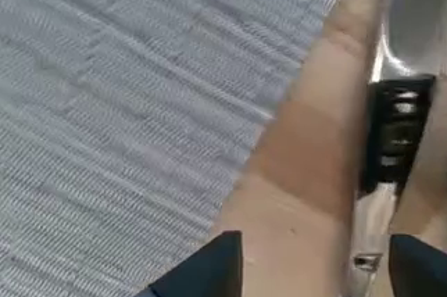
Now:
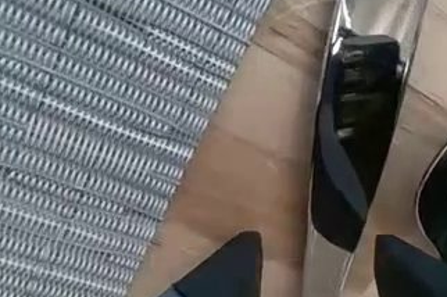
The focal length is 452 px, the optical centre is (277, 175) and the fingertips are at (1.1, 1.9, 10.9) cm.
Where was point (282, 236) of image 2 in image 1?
[336, 194]
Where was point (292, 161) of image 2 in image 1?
[348, 130]
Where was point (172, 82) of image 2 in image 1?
[261, 58]
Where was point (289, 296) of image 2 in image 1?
[339, 246]
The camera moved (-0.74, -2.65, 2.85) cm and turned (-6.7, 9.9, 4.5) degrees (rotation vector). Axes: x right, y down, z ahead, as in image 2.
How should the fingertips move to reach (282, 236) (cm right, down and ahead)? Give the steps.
Same point in image 1: (336, 194)
Lens distortion: small
Corrected for the turn = (336, 194) rotated by (6.7, -9.9, -4.5) degrees = (257, 139)
Shift in y = 139 - 236 = -97 px
Pixels from centre = 139 - 175 = -36 px
Depth = (focal length * move down - pixels from centre * move ahead) / shift = (452 * (-2.65) - (-36) * 2.85) / (-97) = (-1197.8 - (-102.6)) / (-97) = -1095.2 / (-97) = 11.3 cm
Right of the camera = (x - centre x) * depth / focal length = (282 - 277) * 11.3 / 452 = 0.1 cm
Down from the camera = (y - centre y) * depth / focal length = (236 - 175) * 11.3 / 452 = 1.5 cm
Offset = (right, down, depth) - fingertips = (0.1, 1.5, 11.3) - (1.1, 1.9, 10.9) = (-1.0, -0.4, 0.4) cm
If I closed now, would that point be between the fingertips? yes
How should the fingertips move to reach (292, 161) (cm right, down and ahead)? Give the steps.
Same point in image 1: (348, 130)
Lens distortion: small
Corrected for the turn = (348, 130) rotated by (6.7, -9.9, -4.5) degrees = (264, 74)
Shift in y = 74 - 161 = -87 px
Pixels from centre = 74 - 175 = -101 px
Depth = (focal length * move down - pixels from centre * move ahead) / shift = (452 * (-2.65) - (-101) * 2.85) / (-87) = (-1197.8 - (-287.85)) / (-87) = -909.95 / (-87) = 10.5 cm
Right of the camera = (x - centre x) * depth / focal length = (292 - 277) * 10.5 / 452 = 0.3 cm
Down from the camera = (y - centre y) * depth / focal length = (161 - 175) * 10.5 / 452 = -0.3 cm
Offset = (right, down, depth) - fingertips = (0.3, -0.3, 10.5) - (1.1, 1.9, 10.9) = (-0.8, -2.2, -0.4) cm
If I closed now, would that point be between the fingertips? no
